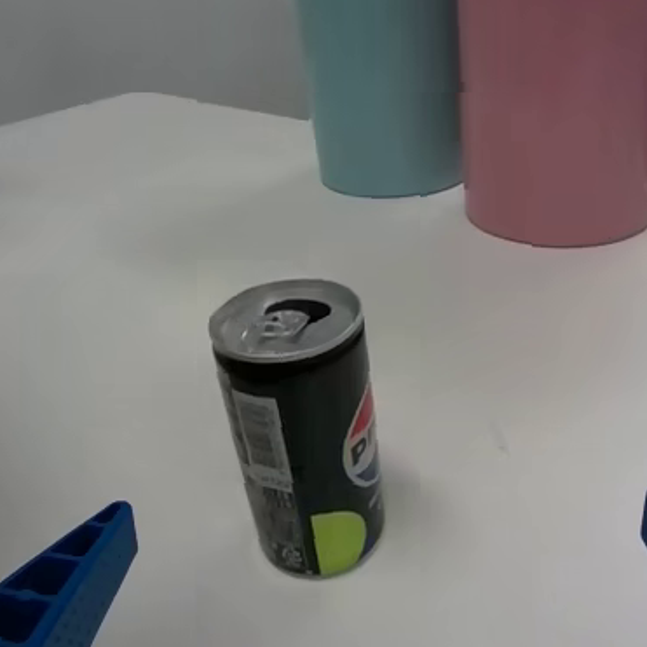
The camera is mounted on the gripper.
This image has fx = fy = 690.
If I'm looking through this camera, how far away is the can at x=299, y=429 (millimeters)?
About 227 millimeters.
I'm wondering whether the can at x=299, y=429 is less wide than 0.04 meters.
No.
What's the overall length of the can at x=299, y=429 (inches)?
About 4.5 inches.
